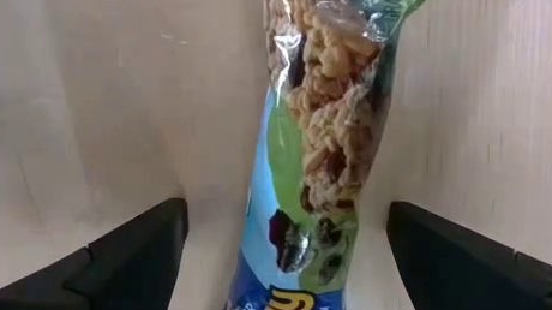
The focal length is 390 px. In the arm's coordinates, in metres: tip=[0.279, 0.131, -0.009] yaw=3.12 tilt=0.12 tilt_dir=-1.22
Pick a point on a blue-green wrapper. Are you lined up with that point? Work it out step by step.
Blue-green wrapper: at (323, 161)
Where the gripper would land: (295, 220)
Gap right in the image: about 0.006 m
Gap up in the image: about 0.022 m
Image right, in the arm's axes = (cos(yaw), sin(yaw)) = (cos(3.12), sin(3.12)) = (-1.000, 0.022)
Image up, in the arm's axes = (-sin(yaw), cos(yaw)) = (-0.022, -1.000)
Move = gap right * image right + gap up * image up = 0.006 * (-1.000, 0.022) + 0.022 * (-0.022, -1.000) = (-0.006, -0.022) m
New position = tip + move = (0.279, 0.131) + (-0.006, -0.022) = (0.273, 0.109) m
Distance to move = sqrt((-0.006)^2 + (-0.022)^2) = 0.023 m
Lined up (within 0.02 m)? 0.023 >= 0.02, so no
